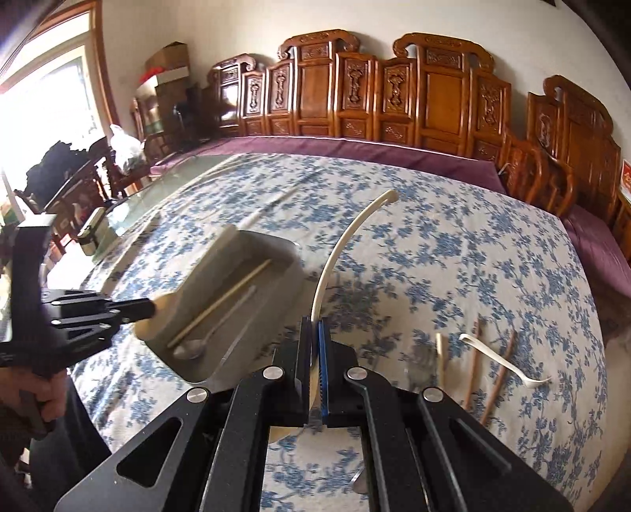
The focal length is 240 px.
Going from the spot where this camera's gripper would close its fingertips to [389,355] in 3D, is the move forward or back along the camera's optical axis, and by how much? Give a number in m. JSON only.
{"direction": "forward", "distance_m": 0.114}

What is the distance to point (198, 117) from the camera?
5.027 feet

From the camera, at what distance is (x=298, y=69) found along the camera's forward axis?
108.7 centimetres

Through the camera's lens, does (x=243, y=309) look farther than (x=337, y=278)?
No

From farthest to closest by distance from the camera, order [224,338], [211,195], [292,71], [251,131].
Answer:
[251,131] > [292,71] > [211,195] > [224,338]

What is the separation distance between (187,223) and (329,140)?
0.954 meters

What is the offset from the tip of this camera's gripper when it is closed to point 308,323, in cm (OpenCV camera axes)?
(-0.4, -0.8, -1.1)

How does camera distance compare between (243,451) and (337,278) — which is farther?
(337,278)

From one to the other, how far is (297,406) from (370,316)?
0.741ft

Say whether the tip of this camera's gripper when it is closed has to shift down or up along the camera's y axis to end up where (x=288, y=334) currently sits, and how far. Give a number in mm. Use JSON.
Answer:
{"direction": "down", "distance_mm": 44}

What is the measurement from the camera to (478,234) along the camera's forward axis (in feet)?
1.207

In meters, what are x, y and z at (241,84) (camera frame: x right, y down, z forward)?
(-0.506, -1.268, 1.297)

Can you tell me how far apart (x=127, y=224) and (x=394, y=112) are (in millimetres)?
1233

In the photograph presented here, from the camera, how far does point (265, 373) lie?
78 millimetres

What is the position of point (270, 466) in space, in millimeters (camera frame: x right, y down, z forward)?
(-41, 188, 168)

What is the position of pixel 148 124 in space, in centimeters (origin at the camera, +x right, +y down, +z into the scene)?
(-130.8, -112.1, 134.8)

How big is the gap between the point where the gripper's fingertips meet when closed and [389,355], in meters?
0.152

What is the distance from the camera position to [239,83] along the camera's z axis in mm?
1294

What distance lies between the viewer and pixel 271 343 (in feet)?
0.880

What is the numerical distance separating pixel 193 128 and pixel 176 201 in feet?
4.586

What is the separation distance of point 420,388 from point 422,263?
187 mm

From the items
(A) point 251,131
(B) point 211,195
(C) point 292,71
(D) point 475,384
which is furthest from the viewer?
(A) point 251,131

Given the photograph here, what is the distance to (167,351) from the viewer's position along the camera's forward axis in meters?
0.258

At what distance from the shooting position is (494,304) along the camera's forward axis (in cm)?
26.4

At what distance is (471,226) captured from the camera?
38.6 cm

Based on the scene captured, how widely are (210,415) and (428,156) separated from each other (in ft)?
3.762

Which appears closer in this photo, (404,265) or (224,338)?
(224,338)
